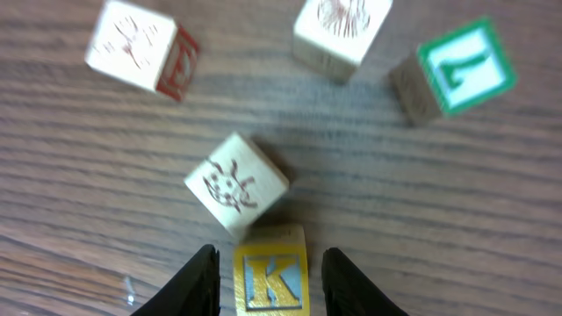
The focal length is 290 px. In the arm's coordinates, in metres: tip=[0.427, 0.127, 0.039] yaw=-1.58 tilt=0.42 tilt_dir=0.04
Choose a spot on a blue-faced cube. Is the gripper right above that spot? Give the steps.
Blue-faced cube: pixel (455, 73)
Spot straight below the gripper: (278, 246)
Gap right in the image: about 0.066 m
Gap up in the image: about 0.068 m
Image right, in the arm's axes = (cos(yaw), sin(yaw)) = (cos(-1.58), sin(-1.58)) = (-0.009, -1.000)
Image up, in the arm's axes = (-sin(yaw), cos(yaw)) = (1.000, -0.009)
Move = gap right * image right + gap up * image up = 0.066 * (-0.009, -1.000) + 0.068 * (1.000, -0.009) = (0.067, -0.067) m
New position = tip + move = (0.427, 0.127) + (0.067, -0.067) = (0.494, 0.060) m
Length of the move = sqrt(0.067^2 + (-0.067)^2) = 0.095 m
Lined up (within 0.02 m)? 0.095 >= 0.02, so no
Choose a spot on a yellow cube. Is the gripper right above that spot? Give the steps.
Yellow cube: pixel (270, 254)
Spot straight below the gripper: (278, 246)
Gap right in the image: about -0.003 m
Gap up in the image: about -0.003 m
Image right, in the arm's axes = (cos(yaw), sin(yaw)) = (cos(-1.58), sin(-1.58)) = (-0.009, -1.000)
Image up, in the arm's axes = (-sin(yaw), cos(yaw)) = (1.000, -0.009)
Move = gap right * image right + gap up * image up = -0.003 * (-0.009, -1.000) + (-0.003) * (1.000, -0.009) = (-0.003, 0.003) m
New position = tip + move = (0.427, 0.127) + (-0.003, 0.003) = (0.424, 0.130) m
Length of the move = sqrt((-0.003)^2 + 0.003^2) = 0.004 m
Lined up (within 0.02 m)? 0.004 < 0.02, so yes
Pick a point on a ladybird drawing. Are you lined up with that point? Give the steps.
Ladybird drawing: pixel (229, 193)
Spot straight below the gripper: (278, 246)
Gap right in the image: about -0.019 m
Gap up in the image: about 0.020 m
Image right, in the arm's axes = (cos(yaw), sin(yaw)) = (cos(-1.58), sin(-1.58)) = (-0.009, -1.000)
Image up, in the arm's axes = (-sin(yaw), cos(yaw)) = (1.000, -0.009)
Move = gap right * image right + gap up * image up = -0.019 * (-0.009, -1.000) + 0.020 * (1.000, -0.009) = (0.020, 0.019) m
New position = tip + move = (0.427, 0.127) + (0.020, 0.019) = (0.447, 0.146) m
Length of the move = sqrt(0.020^2 + 0.019^2) = 0.028 m
Lined up (within 0.02 m)? 0.028 >= 0.02, so no
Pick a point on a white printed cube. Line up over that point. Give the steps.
White printed cube: pixel (143, 49)
Spot straight below the gripper: (278, 246)
Gap right in the image: about -0.056 m
Gap up in the image: about 0.077 m
Image right, in the arm's axes = (cos(yaw), sin(yaw)) = (cos(-1.58), sin(-1.58)) = (-0.009, -1.000)
Image up, in the arm's axes = (-sin(yaw), cos(yaw)) = (1.000, -0.009)
Move = gap right * image right + gap up * image up = -0.056 * (-0.009, -1.000) + 0.077 * (1.000, -0.009) = (0.078, 0.055) m
New position = tip + move = (0.427, 0.127) + (0.078, 0.055) = (0.505, 0.182) m
Length of the move = sqrt(0.078^2 + 0.055^2) = 0.095 m
Lined up before the move (within 0.02 m)? 0.095 >= 0.02, so no
